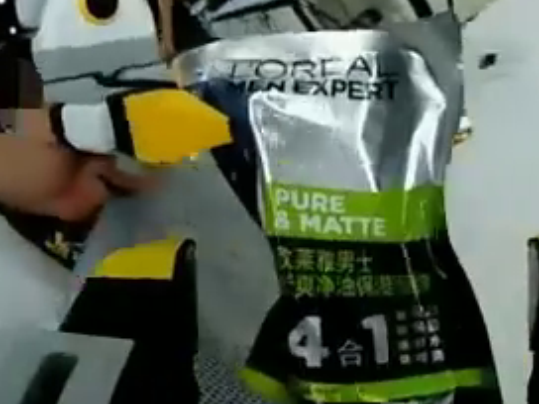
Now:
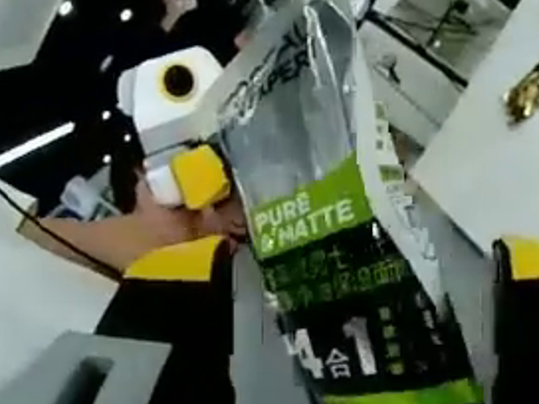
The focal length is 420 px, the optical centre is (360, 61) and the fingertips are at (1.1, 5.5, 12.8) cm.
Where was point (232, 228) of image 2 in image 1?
[110, 175]
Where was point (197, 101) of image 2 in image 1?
[115, 29]
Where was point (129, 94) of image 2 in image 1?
out of view
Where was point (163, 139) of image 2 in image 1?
[79, 64]
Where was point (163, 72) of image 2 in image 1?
out of view
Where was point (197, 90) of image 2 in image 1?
[118, 16]
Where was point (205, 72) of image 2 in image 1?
out of view
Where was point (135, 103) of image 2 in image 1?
[46, 9]
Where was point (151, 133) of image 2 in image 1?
[68, 53]
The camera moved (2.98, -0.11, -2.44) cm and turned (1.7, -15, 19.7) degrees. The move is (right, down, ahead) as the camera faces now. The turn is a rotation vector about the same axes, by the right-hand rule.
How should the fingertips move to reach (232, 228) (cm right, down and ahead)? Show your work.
In image 1: (110, 175)
Lens distortion: too large to triangulate
Depth by eye: about 28.2 cm
Right of the camera: about -9.4 cm
Down from the camera: about 12.4 cm
Offset = (right, down, depth) - fingertips = (-9.4, 12.4, 28.2) - (1.1, 5.5, 12.8) = (-10.5, 6.9, 15.4) cm
Between the fingers? no
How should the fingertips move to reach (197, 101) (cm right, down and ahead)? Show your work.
In image 1: (115, 29)
Lens distortion: too large to triangulate
Depth by eye: about 24.9 cm
Right of the camera: about -10.3 cm
Down from the camera: about 2.6 cm
Offset = (right, down, depth) - fingertips = (-10.3, 2.6, 24.9) - (1.1, 5.5, 12.8) = (-11.4, -2.9, 12.1) cm
Between the fingers? no
